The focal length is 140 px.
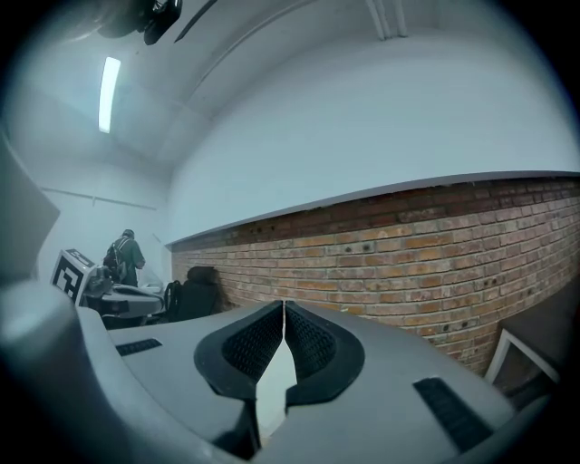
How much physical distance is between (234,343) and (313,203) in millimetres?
609

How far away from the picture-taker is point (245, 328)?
7.0 cm

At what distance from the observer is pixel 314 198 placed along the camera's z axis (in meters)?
0.59

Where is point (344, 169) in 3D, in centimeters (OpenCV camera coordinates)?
(23.9, -26.9, 53.0)

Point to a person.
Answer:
(125,258)

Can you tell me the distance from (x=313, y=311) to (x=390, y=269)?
2.029ft

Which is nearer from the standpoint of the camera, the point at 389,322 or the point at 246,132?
the point at 389,322

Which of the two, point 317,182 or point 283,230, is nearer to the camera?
point 317,182

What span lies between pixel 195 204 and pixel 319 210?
4.299ft

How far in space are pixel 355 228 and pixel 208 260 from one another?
136.5 centimetres

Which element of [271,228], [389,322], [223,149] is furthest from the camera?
[223,149]

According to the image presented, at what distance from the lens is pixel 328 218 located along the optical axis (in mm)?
698

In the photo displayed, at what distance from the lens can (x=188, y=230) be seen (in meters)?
1.32

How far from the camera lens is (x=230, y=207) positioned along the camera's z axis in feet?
3.00

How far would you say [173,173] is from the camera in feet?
7.30

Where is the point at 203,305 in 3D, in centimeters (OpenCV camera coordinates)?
(-71.1, 61.6, 95.5)

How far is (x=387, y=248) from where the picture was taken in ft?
1.76

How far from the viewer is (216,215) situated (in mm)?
1018
